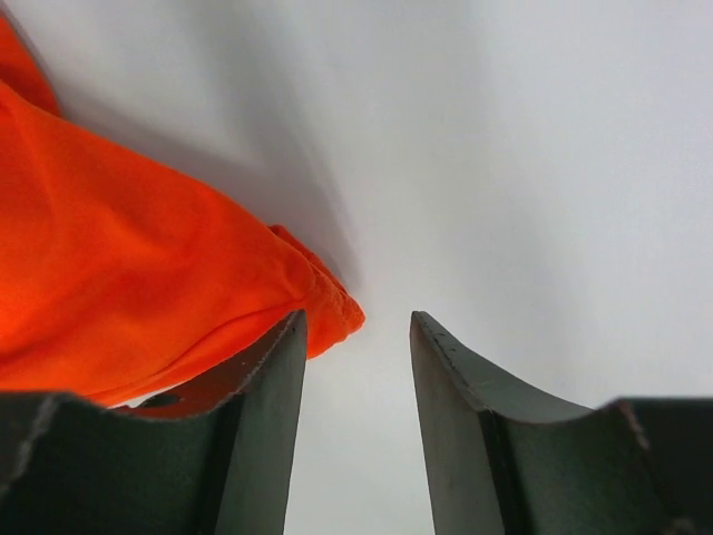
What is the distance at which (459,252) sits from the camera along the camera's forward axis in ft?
0.723

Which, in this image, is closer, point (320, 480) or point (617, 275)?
point (617, 275)

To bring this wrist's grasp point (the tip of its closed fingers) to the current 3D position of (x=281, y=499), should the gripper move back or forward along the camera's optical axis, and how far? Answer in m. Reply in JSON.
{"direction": "back", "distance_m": 0.044}

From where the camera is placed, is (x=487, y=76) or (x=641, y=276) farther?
(x=641, y=276)

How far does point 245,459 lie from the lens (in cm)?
7.5

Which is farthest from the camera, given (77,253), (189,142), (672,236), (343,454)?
(343,454)

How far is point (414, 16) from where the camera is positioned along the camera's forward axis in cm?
18.2

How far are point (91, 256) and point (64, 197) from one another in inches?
0.98

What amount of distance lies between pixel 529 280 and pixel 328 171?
119 mm

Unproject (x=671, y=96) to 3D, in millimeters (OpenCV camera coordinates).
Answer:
(144, -81, 200)

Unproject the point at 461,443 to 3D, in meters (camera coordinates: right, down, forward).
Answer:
(0.018, 0.030, 0.076)

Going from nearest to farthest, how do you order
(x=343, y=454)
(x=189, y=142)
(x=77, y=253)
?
(x=77, y=253), (x=189, y=142), (x=343, y=454)

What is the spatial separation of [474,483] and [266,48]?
18.0 cm

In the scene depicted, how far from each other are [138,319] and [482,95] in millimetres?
177

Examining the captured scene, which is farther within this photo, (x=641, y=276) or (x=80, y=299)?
(x=641, y=276)

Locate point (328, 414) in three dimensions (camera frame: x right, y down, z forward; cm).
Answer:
(-1.9, 8.3, 25.1)

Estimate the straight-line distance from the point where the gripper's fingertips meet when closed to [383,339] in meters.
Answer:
0.090

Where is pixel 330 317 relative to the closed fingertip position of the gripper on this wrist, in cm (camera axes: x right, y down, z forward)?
(-1.3, 0.4, 4.6)

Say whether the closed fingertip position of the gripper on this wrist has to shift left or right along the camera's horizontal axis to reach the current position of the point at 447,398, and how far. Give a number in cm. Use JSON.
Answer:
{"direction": "right", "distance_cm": 1.9}

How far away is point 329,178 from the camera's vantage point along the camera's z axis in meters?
0.203

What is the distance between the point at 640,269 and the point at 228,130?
0.220 m

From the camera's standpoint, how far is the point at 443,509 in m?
0.094

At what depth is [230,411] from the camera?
68 mm

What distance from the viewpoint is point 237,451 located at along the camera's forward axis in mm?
70

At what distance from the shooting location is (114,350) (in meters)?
0.180

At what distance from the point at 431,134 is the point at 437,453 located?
144 mm

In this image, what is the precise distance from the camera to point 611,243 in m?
0.224
